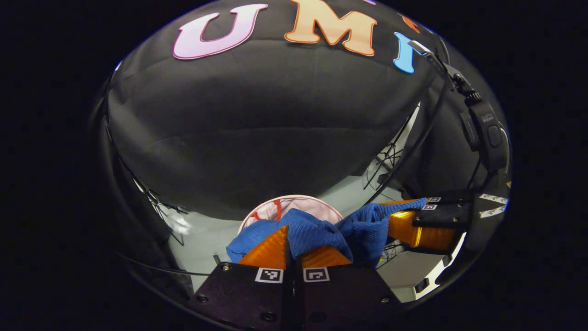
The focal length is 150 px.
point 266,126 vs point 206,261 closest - Point 266,126
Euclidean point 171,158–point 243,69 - 45.0 centimeters
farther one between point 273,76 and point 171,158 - Point 171,158
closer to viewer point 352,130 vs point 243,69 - Point 243,69
